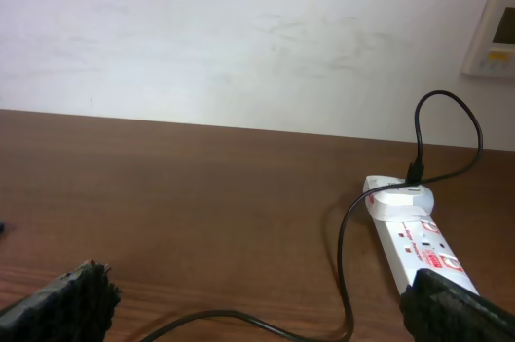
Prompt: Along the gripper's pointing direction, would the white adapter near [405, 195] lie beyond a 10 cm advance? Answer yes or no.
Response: Yes.

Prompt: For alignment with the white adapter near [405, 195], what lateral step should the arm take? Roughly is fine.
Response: 16 cm to the right.

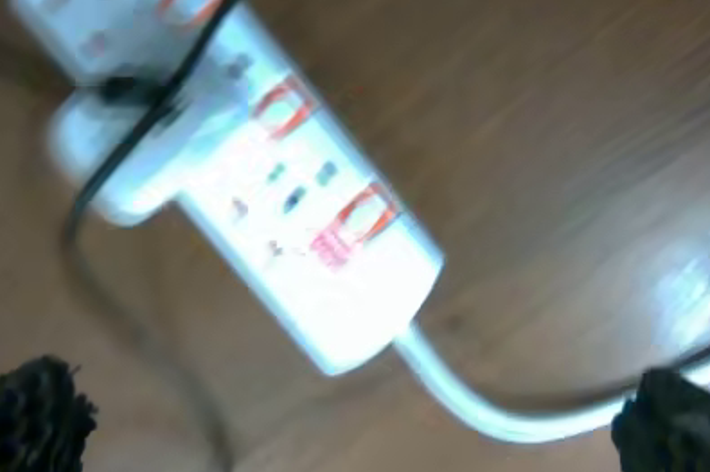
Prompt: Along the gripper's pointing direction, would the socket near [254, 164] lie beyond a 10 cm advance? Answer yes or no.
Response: Yes.

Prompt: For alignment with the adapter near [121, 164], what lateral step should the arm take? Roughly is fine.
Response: 9 cm to the left.

